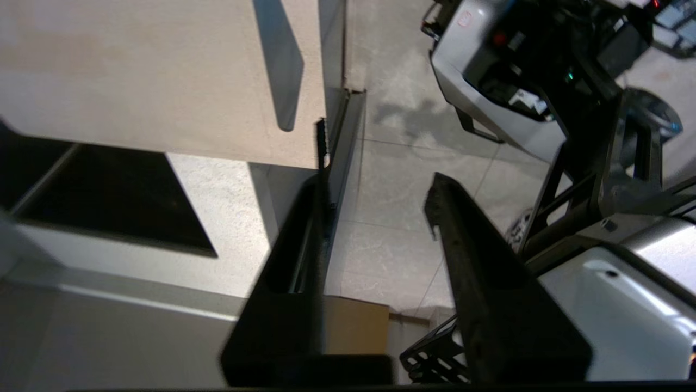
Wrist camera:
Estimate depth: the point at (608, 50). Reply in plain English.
The point at (608, 50) lies at roughly 0.892 m from the camera.
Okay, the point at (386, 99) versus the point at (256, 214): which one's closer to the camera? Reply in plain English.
Weighing the point at (386, 99) against the point at (256, 214) for camera distance, the nearer is the point at (256, 214).
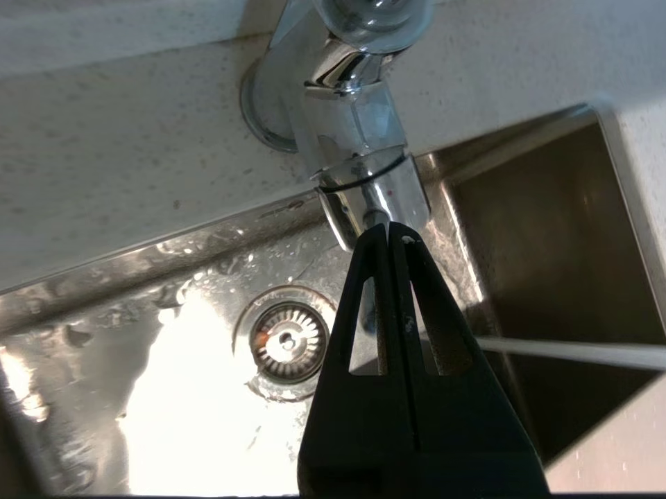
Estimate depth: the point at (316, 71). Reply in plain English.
The point at (316, 71) lies at roughly 0.166 m from the camera.
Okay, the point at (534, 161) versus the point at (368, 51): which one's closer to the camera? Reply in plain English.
Weighing the point at (534, 161) against the point at (368, 51) for camera distance, the nearer is the point at (368, 51).
